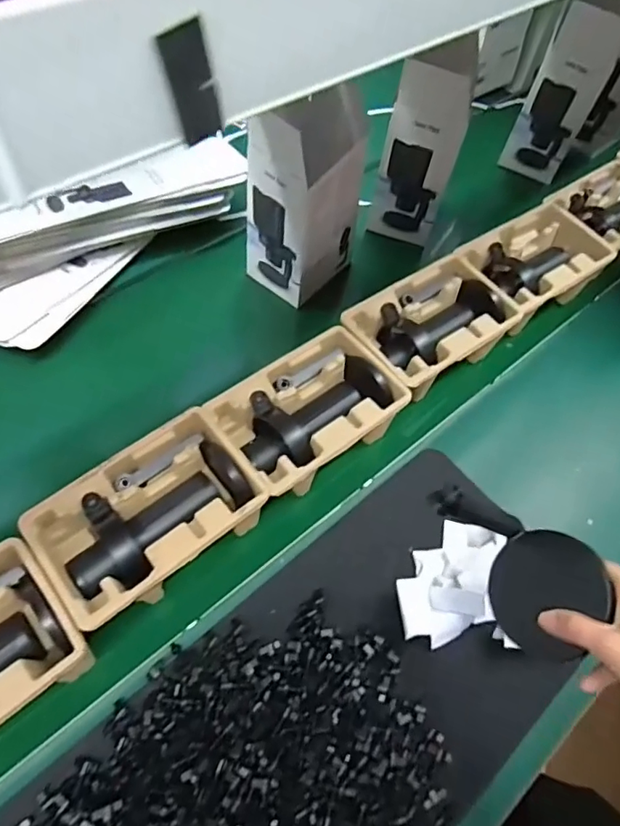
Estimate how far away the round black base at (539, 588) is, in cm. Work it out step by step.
Edges: (551, 530), (551, 661)
True span ~ 10.8 cm
Span in pixels = 661 - 530 = 131 px
Focal length ~ 520 px
Depth = focal length * true span / span in pixels = 520 * 10.8 / 131 = 42.9 cm
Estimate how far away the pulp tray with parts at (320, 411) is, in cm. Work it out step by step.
Edges: (241, 454), (373, 355)
True span ~ 21.5 cm
Span in pixels = sqrt((373 - 241)**2 + (454 - 355)**2) = 165 px
Depth = focal length * true span / span in pixels = 520 * 21.5 / 165 = 67.8 cm
